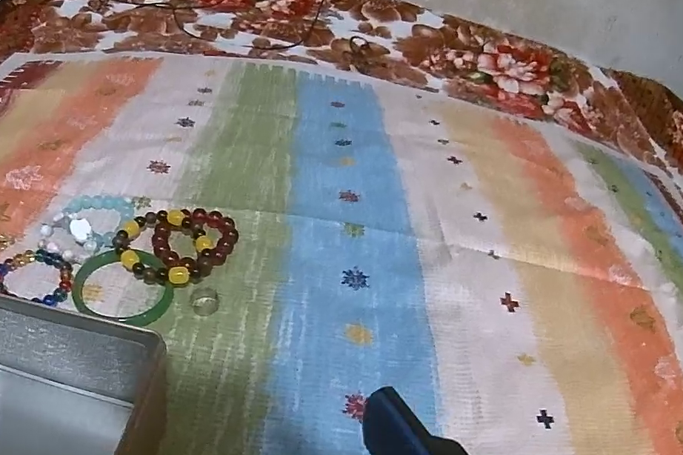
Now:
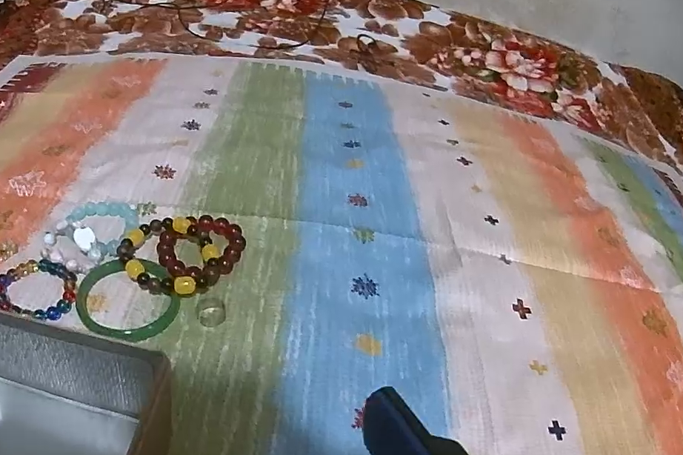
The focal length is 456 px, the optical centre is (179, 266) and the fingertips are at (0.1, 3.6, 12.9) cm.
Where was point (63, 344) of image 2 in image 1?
[60, 328]
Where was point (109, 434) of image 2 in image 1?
[104, 418]
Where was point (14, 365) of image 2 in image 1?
[11, 351]
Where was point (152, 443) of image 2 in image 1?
[147, 426]
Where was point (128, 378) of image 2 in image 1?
[124, 363]
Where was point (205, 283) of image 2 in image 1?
[199, 274]
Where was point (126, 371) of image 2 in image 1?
[122, 356]
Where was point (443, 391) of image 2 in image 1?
[432, 381]
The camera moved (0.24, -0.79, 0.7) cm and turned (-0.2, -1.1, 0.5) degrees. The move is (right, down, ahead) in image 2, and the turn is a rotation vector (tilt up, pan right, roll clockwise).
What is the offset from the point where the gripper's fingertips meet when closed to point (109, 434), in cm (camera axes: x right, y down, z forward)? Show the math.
In image 1: (104, 418)
Lens distortion: too large to triangulate
Depth ≈ 24.1 cm
Right of the camera ≈ -3.9 cm
Down from the camera ≈ 9.4 cm
Offset = (right, down, depth) − fingertips = (-3.9, 9.4, 24.1) − (0.1, 3.6, 12.9) = (-4.0, 5.8, 11.2) cm
Between the fingers? no
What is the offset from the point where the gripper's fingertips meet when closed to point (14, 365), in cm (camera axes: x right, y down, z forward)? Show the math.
In image 1: (11, 351)
Lens distortion: too large to triangulate
Depth ≈ 25.0 cm
Right of the camera ≈ -9.7 cm
Down from the camera ≈ 5.8 cm
Offset = (right, down, depth) − fingertips = (-9.7, 5.8, 25.0) − (0.1, 3.6, 12.9) = (-9.8, 2.2, 12.1) cm
Between the fingers? no
